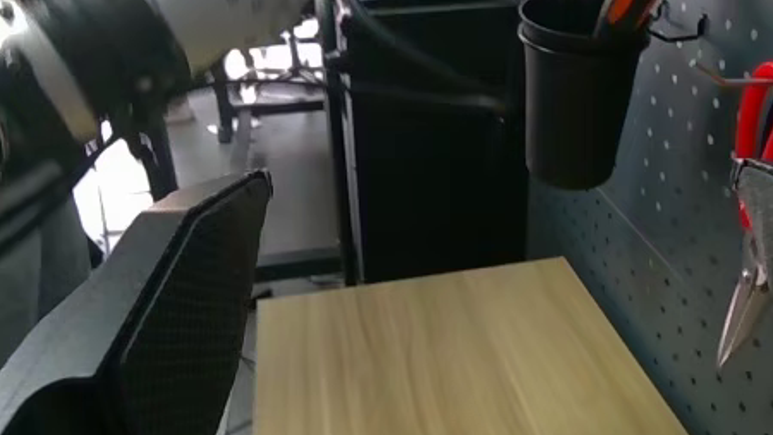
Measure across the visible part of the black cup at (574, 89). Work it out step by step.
Physical size ~ 6.4 cm
Edge pixels: (525, 92), (630, 87)
Apparent size = sqrt((630 - 525)**2 + (92 - 87)**2) = 105 px
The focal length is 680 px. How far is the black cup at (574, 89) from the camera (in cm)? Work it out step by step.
Distance = focal length * physical size / apparent size = 680 * 6.4 / 105 = 41.4 cm
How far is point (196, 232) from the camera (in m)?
0.08
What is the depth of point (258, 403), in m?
0.49
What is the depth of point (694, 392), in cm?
45.1
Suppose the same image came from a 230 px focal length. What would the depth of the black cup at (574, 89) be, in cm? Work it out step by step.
Distance = focal length * physical size / apparent size = 230 * 6.4 / 105 = 14.0 cm
